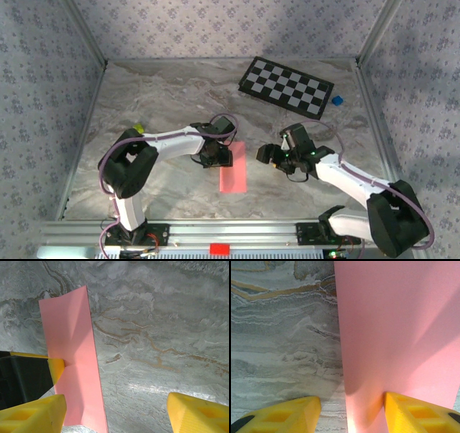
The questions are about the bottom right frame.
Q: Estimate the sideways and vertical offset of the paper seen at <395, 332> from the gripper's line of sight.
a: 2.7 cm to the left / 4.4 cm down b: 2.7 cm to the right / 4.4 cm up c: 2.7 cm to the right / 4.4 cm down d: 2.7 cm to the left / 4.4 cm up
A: b: 2.7 cm to the right / 4.4 cm up
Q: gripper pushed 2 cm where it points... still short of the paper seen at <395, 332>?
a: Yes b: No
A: b: No
